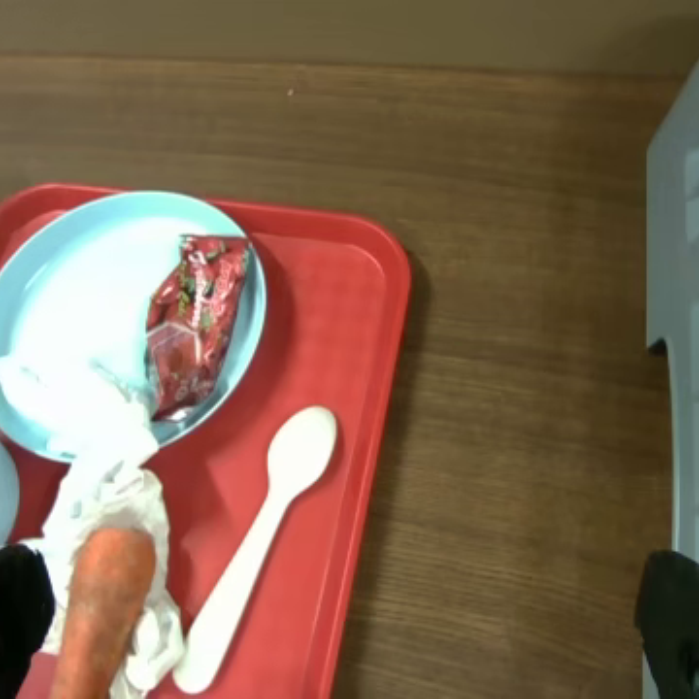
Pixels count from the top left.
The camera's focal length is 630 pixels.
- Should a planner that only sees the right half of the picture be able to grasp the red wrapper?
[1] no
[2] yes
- 1
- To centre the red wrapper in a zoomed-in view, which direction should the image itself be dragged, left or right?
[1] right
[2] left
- 1
